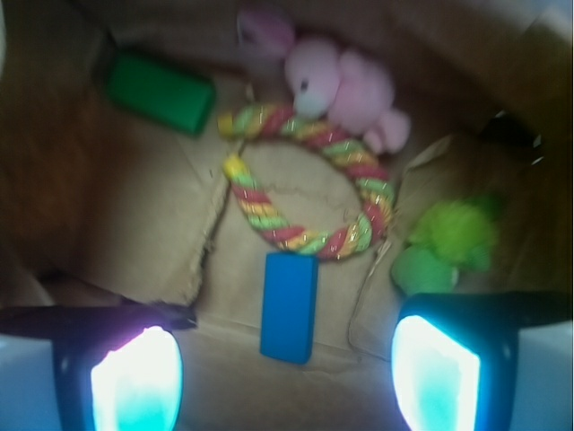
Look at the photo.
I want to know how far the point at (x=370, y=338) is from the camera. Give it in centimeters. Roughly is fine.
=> 19 cm or so.
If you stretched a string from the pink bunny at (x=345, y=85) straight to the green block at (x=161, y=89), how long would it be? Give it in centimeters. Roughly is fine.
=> Just about 11 cm.
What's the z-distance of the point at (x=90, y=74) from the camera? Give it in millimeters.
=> Its depth is about 169 mm.
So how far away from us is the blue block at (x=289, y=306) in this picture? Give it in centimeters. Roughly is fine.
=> Estimated at 17 cm.
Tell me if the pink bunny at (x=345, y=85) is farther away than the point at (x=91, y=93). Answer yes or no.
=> No.
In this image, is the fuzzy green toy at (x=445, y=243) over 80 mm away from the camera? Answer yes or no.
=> Yes.
